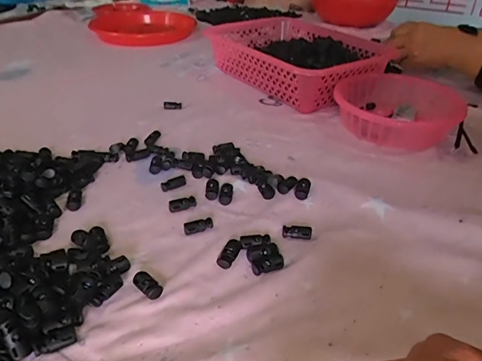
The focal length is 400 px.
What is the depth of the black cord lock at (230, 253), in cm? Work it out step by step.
Opposite edges: (237, 239), (220, 267)
Physical span ≈ 2.8 cm
Apparent span = √((237 − 220)² + (267 − 239)²) = 33 px
Distance = focal length × physical span ÷ apparent span = 400 × 2.8 ÷ 33 = 33.9 cm
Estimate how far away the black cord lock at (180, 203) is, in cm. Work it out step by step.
Opposite edges: (168, 207), (196, 201)
Physical span ≈ 2.9 cm
Apparent span = √((196 − 168)² + (207 − 201)²) = 29 px
Distance = focal length × physical span ÷ apparent span = 400 × 2.9 ÷ 29 = 40.0 cm
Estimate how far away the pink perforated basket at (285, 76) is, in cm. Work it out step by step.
Opposite edges: (218, 25), (378, 72)
Physical span ≈ 29.9 cm
Apparent span = √((378 − 218)² + (72 − 25)²) = 167 px
Distance = focal length × physical span ÷ apparent span = 400 × 29.9 ÷ 167 = 71.6 cm
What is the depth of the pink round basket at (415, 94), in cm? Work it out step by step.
Opposite edges: (333, 92), (467, 114)
Physical span ≈ 19.4 cm
Apparent span = √((467 − 333)² + (114 − 92)²) = 136 px
Distance = focal length × physical span ÷ apparent span = 400 × 19.4 ÷ 136 = 57.1 cm
